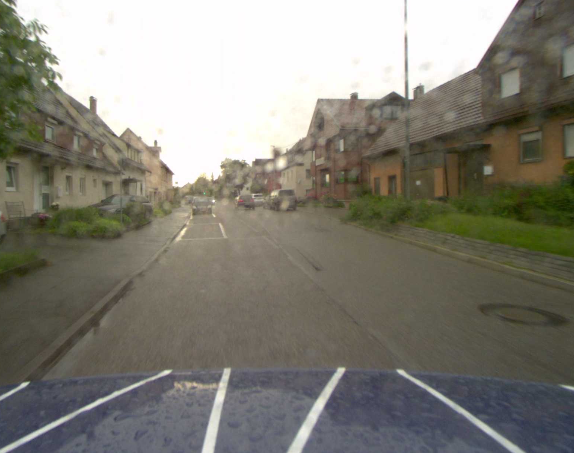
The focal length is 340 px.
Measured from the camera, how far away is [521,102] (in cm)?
1428

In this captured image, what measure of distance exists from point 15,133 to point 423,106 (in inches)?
989

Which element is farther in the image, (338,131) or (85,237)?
(338,131)

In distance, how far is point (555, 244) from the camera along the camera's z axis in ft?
25.3

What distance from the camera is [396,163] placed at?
22.8m

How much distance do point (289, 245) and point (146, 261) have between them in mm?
4592

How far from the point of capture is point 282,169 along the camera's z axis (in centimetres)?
5296

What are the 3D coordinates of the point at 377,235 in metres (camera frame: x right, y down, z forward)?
(2.98, 0.27, 12.52)

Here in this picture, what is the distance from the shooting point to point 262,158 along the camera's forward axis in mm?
79072

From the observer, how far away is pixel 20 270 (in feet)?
18.3

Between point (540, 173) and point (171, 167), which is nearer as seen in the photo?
point (540, 173)

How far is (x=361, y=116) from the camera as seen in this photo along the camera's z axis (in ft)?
105

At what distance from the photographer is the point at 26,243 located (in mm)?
8461

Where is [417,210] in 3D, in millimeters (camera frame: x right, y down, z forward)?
(4068, -582, 11893)

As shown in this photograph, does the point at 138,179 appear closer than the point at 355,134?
Yes

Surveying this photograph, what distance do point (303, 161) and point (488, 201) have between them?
3287cm

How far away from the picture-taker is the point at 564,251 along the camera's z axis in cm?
704

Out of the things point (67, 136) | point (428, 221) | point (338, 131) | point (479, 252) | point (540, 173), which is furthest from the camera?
point (338, 131)

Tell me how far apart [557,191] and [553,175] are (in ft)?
4.96

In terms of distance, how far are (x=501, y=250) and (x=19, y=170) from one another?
1435 centimetres

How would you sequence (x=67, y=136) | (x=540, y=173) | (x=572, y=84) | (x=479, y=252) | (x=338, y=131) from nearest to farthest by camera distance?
(x=479, y=252), (x=572, y=84), (x=540, y=173), (x=67, y=136), (x=338, y=131)

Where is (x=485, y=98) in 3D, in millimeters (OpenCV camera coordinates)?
(8264, -5552, 15738)

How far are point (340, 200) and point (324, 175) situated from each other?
534cm
